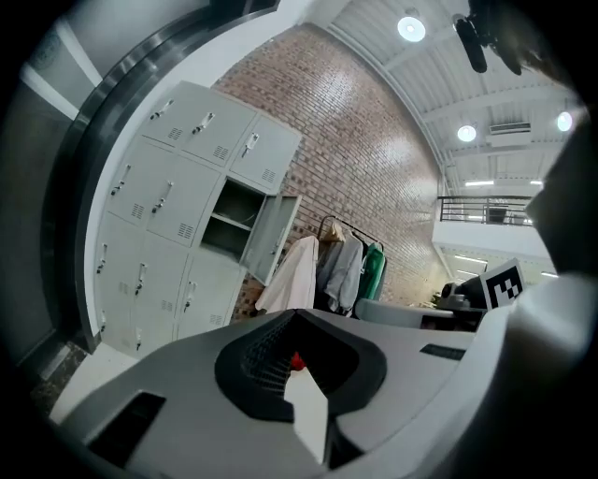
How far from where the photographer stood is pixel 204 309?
2.165 feet

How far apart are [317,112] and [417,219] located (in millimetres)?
2968

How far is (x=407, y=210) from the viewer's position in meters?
2.327

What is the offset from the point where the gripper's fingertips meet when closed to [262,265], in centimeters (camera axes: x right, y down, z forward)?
(-16.8, 7.6, 51.0)

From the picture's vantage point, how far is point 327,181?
4.685 feet

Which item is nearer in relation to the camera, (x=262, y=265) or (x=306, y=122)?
(x=262, y=265)

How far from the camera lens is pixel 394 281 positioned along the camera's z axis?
2330 millimetres

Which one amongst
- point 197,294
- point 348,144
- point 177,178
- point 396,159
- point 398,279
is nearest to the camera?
point 177,178

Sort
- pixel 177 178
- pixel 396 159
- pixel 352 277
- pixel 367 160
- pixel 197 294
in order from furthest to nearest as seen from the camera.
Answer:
pixel 396 159
pixel 367 160
pixel 352 277
pixel 197 294
pixel 177 178

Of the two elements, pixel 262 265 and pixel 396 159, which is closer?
pixel 262 265

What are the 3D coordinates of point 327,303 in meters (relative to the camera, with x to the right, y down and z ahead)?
(0.255, 0.567, 1.113)

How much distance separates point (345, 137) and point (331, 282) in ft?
5.553

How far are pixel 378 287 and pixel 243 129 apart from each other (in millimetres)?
1746

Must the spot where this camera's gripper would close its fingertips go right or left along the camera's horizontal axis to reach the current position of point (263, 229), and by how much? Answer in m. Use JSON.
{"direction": "left", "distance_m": 0.183}

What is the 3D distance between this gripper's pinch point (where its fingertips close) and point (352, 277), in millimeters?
1055

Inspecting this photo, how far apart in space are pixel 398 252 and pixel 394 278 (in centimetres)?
51.3

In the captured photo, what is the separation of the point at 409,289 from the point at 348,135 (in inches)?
141.68

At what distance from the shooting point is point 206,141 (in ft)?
1.910

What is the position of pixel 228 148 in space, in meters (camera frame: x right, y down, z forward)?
(-0.370, -0.476, 0.640)

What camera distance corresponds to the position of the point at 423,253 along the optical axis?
3021mm

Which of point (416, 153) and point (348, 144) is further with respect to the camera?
point (416, 153)

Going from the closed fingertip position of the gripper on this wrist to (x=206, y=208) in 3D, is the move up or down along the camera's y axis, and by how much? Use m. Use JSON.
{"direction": "up", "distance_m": 0.198}

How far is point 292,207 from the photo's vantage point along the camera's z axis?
0.598 m

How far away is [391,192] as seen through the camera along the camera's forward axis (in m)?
1.993

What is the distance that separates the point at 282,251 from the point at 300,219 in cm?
34.5

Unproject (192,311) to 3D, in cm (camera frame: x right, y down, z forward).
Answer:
(-59.3, 41.9, 62.9)

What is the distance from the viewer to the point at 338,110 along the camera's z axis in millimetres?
1422
